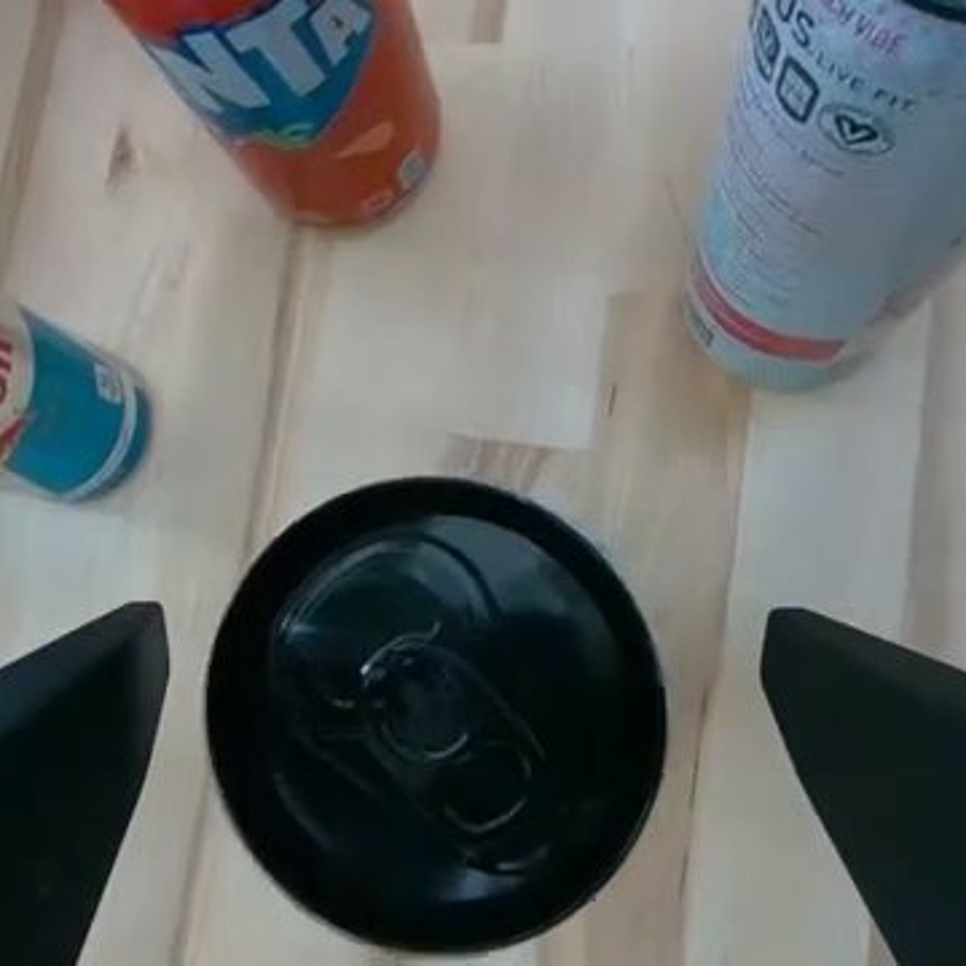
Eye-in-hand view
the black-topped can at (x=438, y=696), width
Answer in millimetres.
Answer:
54 millimetres
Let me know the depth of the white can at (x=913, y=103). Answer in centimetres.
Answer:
11.2 centimetres
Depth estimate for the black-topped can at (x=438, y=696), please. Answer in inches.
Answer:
4.0 inches
